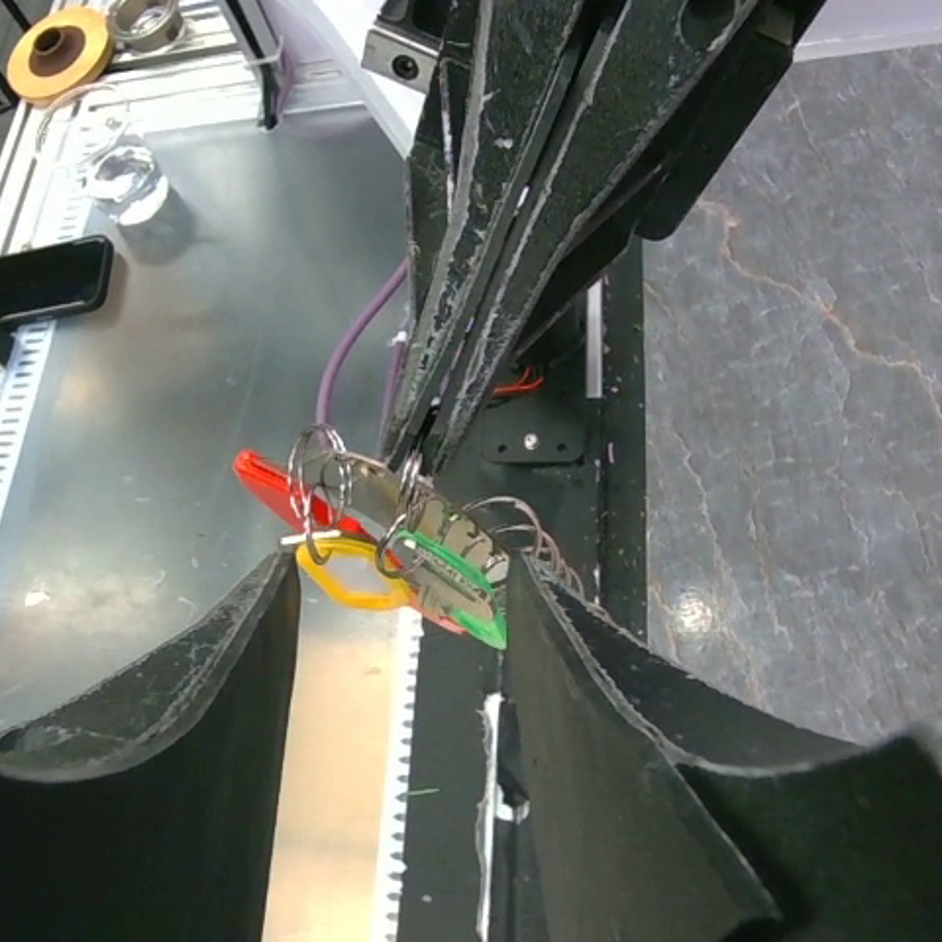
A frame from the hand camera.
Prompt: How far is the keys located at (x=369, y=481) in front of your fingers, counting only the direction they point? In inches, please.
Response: About 0.6 inches along the axis.

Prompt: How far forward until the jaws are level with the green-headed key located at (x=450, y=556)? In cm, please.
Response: 1.0 centimeters along the approach axis.

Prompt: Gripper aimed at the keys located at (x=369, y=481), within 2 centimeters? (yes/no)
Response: Yes.

